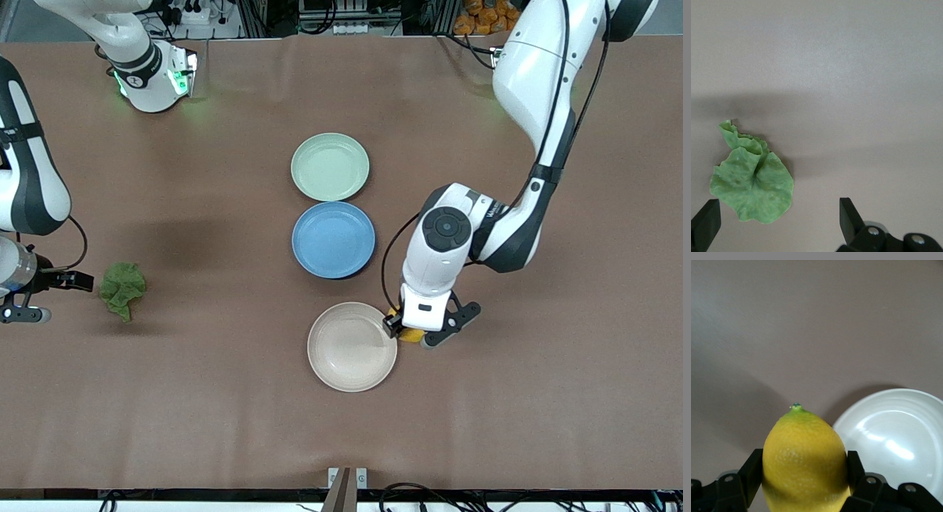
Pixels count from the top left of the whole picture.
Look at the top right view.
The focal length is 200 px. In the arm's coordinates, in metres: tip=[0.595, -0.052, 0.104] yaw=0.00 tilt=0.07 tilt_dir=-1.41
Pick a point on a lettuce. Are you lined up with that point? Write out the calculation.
Lettuce: at (753, 180)
Where the gripper would land: (783, 156)
Error right in the image ≈ -0.038 m
Error up in the image ≈ -0.025 m
Image right, in the arm's axes = (cos(yaw), sin(yaw)) = (cos(0.00), sin(0.00)) = (1.000, 0.000)
Image up, in the arm's axes = (-sin(yaw), cos(yaw)) = (0.000, 1.000)
Move = error right × image right + error up × image up = -0.038 × (1.000, 0.000) + (-0.025) × (0.000, 1.000) = (-0.038, -0.025) m
Goal = tip + move = (0.595, -0.052) + (-0.038, -0.025) = (0.557, -0.077) m
Length of the move = √((-0.038)² + (-0.025)²) = 0.045 m
Lined up (within 0.02 m)? 0.045 ≥ 0.02, so no
